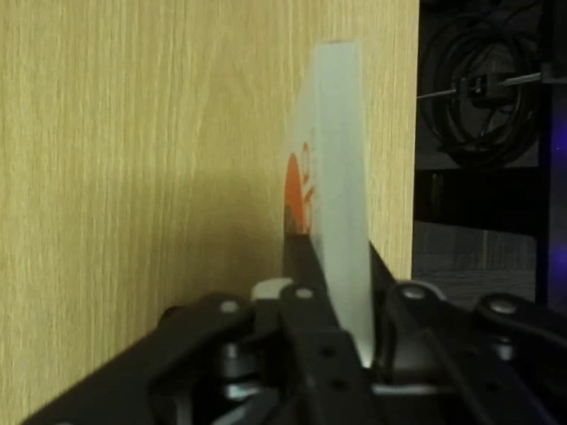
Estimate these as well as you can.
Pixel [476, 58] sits 63.6 centimeters from the camera.
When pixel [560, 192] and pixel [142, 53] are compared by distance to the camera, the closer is pixel [142, 53].
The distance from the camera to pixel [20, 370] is 31.8 centimeters.
